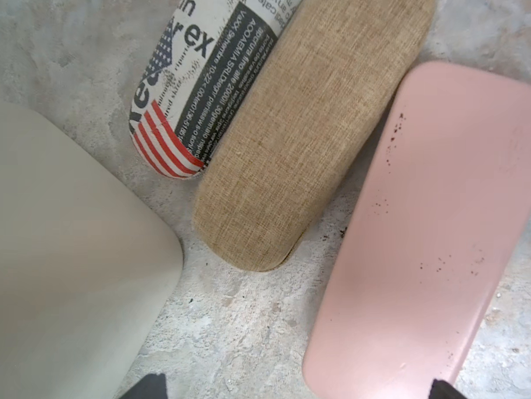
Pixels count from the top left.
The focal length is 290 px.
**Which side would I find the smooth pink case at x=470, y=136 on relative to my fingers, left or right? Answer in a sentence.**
To center on the smooth pink case at x=470, y=136, the arm must translate right.

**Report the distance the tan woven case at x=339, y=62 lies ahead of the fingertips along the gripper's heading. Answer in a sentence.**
The tan woven case at x=339, y=62 lies ahead of the gripper tips, along the gripper axis, by 75 millimetres.

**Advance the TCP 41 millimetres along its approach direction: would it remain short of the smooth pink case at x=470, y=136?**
Yes.

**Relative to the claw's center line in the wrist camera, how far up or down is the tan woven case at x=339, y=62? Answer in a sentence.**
Viewed through the wrist-mounted camera, the tan woven case at x=339, y=62 is displaced vertically from the gripper's boresight by 86 millimetres up.

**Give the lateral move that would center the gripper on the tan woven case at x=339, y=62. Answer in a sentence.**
The lateral offset of the tan woven case at x=339, y=62 from the gripper fingertips is 17 millimetres to the right.

